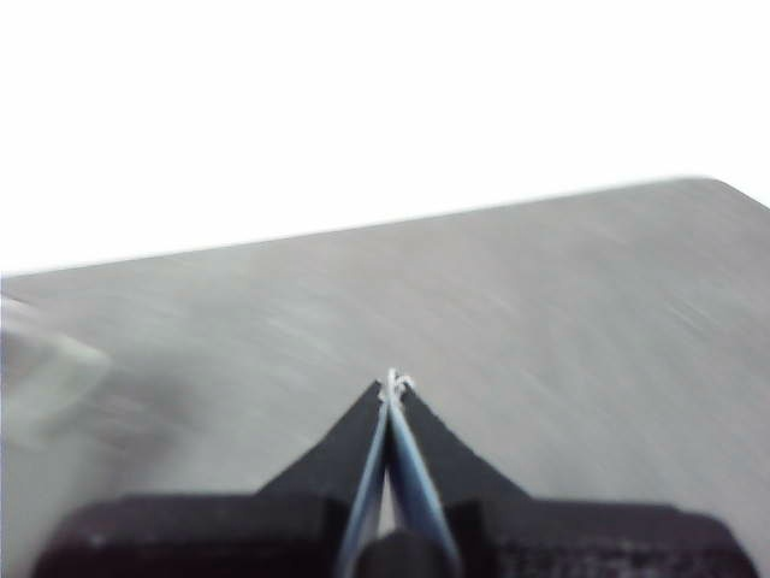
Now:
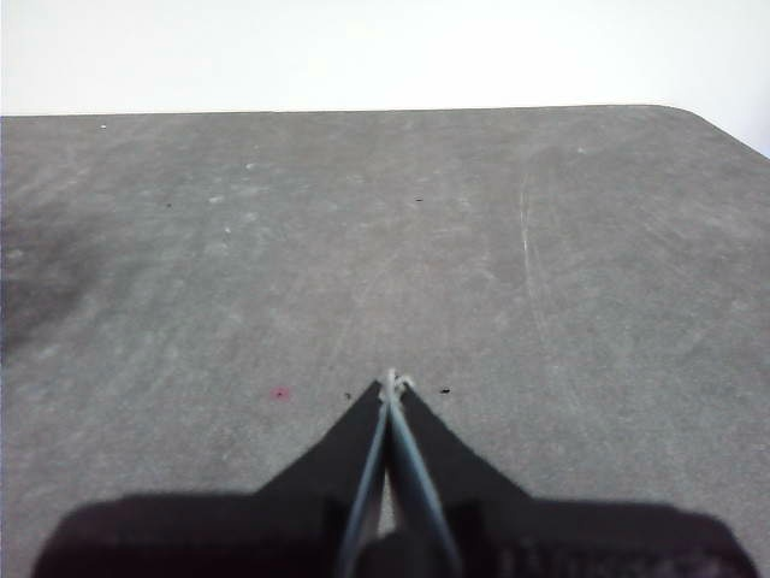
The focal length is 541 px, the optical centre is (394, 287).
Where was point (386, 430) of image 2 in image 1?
on the gripper
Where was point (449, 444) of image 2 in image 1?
on the gripper
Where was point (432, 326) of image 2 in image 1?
[505, 445]
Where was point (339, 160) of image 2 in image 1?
[400, 272]
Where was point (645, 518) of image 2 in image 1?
on the gripper
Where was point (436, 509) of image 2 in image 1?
on the gripper
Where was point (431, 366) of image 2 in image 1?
hidden
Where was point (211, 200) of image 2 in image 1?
[294, 327]
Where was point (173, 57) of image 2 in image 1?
[247, 193]
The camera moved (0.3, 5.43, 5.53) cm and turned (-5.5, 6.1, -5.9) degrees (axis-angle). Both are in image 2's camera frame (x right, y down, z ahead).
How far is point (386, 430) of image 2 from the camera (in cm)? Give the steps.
Same point in image 1: it moves with the camera, so can't triangulate
Depth ≈ 11.1 cm
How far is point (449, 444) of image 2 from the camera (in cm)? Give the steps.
Same point in image 1: it moves with the camera, so can't triangulate
Depth ≈ 9.6 cm
